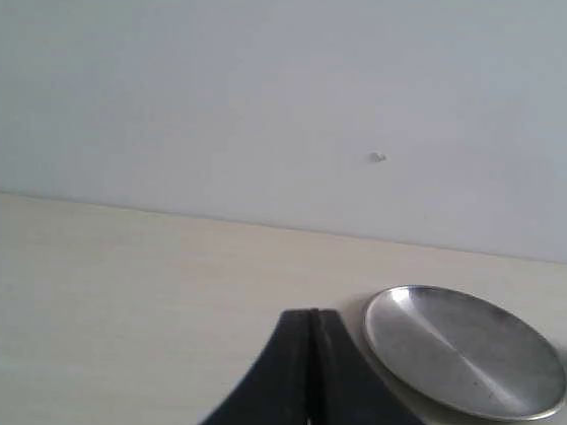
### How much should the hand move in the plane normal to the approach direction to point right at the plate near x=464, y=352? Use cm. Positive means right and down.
[15.3, 23.5]

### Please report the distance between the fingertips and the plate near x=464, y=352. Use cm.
42.5

